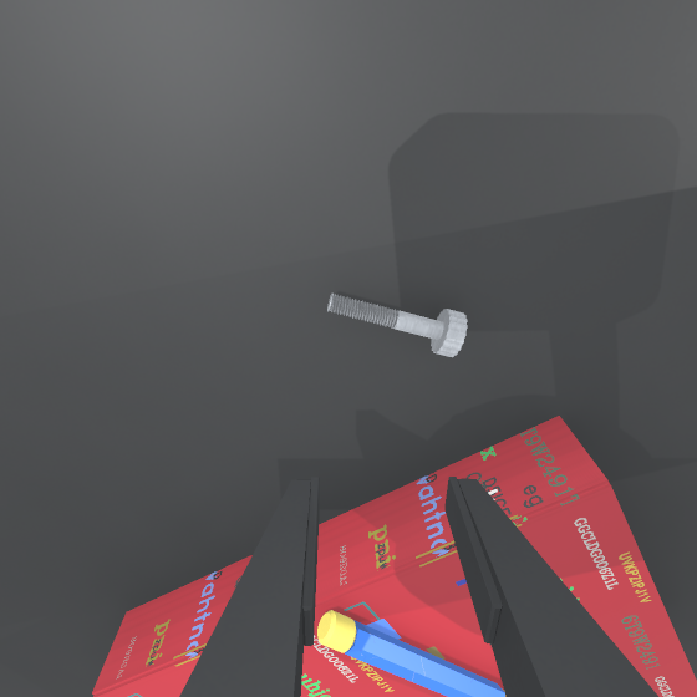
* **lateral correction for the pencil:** right: 9 millimeters
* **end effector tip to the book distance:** 52 millimeters
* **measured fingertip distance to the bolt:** 44 millimeters
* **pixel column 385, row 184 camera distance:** 108 millimeters
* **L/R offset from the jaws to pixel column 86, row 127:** left: 64 millimeters
